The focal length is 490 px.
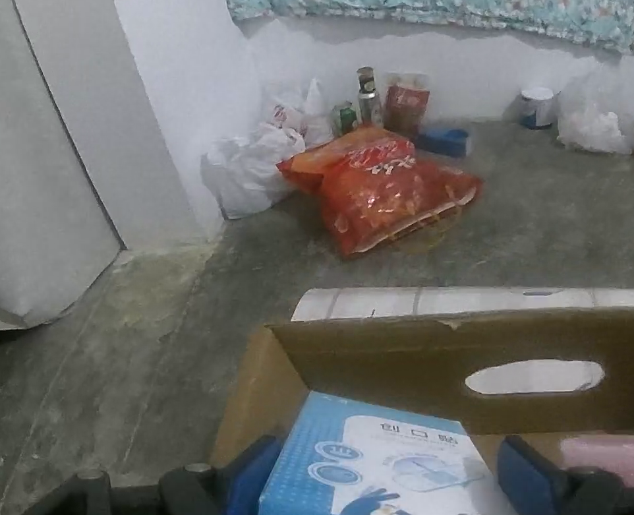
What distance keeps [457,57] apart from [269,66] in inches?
23.04

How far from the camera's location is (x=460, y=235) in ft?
3.54

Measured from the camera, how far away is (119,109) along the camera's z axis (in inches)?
43.47

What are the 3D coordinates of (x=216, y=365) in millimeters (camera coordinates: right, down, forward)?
(-202, 207, 949)

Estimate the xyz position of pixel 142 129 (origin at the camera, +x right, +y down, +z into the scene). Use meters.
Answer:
(-0.429, -0.318, 1.131)

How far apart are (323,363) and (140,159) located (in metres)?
1.06

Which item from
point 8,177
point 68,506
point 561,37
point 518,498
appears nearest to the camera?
point 68,506

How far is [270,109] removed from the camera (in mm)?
1402

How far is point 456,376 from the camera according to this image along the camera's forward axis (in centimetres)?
26.2

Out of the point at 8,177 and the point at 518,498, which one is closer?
the point at 518,498

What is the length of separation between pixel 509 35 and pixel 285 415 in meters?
1.39

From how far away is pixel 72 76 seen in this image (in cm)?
106.9

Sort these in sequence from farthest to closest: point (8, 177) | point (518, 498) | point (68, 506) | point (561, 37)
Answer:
point (561, 37) → point (8, 177) → point (518, 498) → point (68, 506)

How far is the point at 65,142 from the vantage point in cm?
115.9

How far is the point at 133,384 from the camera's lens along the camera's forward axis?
3.161 feet

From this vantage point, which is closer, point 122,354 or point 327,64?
point 122,354

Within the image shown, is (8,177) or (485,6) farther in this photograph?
(485,6)

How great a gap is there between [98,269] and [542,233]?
1152 mm

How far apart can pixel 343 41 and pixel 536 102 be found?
605 millimetres

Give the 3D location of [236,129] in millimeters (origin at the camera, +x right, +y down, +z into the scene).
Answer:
(-238, -373, 1398)

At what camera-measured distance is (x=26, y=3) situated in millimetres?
953

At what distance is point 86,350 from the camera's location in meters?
1.08

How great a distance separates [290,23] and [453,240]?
0.86 m
